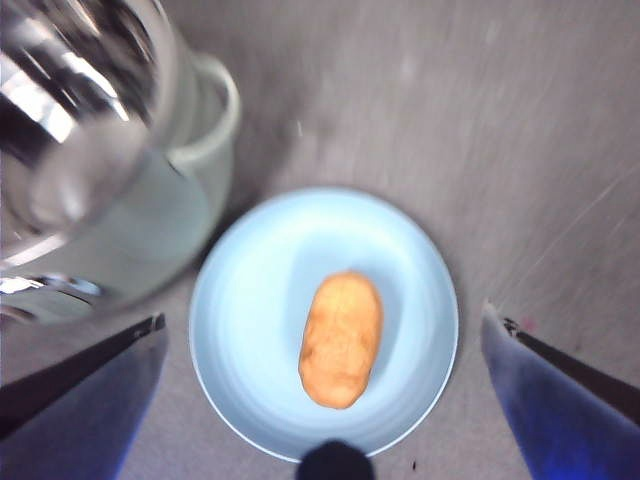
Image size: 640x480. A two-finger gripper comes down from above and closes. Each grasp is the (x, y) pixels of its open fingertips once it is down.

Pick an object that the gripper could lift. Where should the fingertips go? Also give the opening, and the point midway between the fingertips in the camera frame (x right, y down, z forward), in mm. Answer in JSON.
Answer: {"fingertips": [[377, 412], [412, 451]], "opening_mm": 34, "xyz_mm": [47, 136, 318]}

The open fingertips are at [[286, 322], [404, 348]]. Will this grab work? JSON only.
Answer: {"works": true}

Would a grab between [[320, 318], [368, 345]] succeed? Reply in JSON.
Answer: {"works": false, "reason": "too_narrow"}

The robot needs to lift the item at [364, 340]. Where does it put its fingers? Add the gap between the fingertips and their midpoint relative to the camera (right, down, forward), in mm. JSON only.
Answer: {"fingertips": [[293, 326], [392, 355]], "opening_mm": 74, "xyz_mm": [10, 73, 324]}

